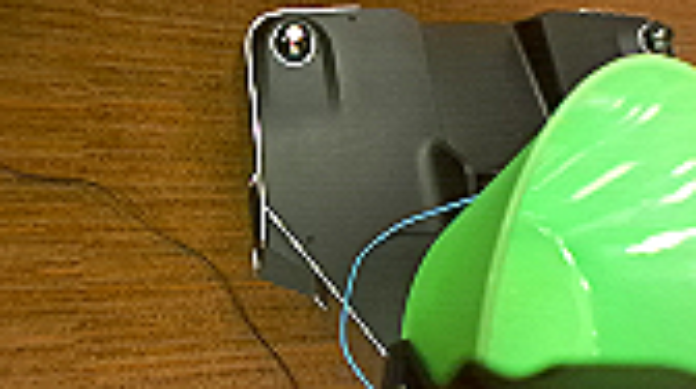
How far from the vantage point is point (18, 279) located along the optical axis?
25.90 inches

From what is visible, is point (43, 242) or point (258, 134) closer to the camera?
point (258, 134)

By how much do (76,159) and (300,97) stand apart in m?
0.451

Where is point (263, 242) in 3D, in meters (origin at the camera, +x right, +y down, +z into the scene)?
(-0.092, 0.052, 0.408)

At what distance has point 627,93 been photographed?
0.145 m

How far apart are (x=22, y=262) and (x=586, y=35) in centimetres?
100.2

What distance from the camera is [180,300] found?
65.9 centimetres

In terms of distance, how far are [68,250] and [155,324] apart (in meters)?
0.204

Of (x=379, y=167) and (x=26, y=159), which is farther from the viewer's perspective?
(x=26, y=159)

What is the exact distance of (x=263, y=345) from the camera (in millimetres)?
652

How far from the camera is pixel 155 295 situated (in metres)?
0.665

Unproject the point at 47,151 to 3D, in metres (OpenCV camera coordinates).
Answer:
(-0.535, -0.078, 0.668)

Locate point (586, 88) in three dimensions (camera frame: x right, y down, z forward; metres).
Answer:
(0.083, -0.037, 0.131)

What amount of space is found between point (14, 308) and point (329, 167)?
0.640 m

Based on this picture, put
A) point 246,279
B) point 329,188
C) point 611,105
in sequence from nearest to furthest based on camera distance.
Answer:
point 611,105 < point 329,188 < point 246,279

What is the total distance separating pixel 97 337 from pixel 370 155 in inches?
23.22

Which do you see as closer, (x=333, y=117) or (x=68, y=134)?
(x=333, y=117)

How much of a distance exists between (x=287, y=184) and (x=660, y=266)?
328 millimetres

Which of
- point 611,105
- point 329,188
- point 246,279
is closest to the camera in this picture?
point 611,105

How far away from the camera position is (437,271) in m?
0.144

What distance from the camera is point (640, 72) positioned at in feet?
0.444

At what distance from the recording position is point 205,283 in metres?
0.606

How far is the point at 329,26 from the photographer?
1.516 ft
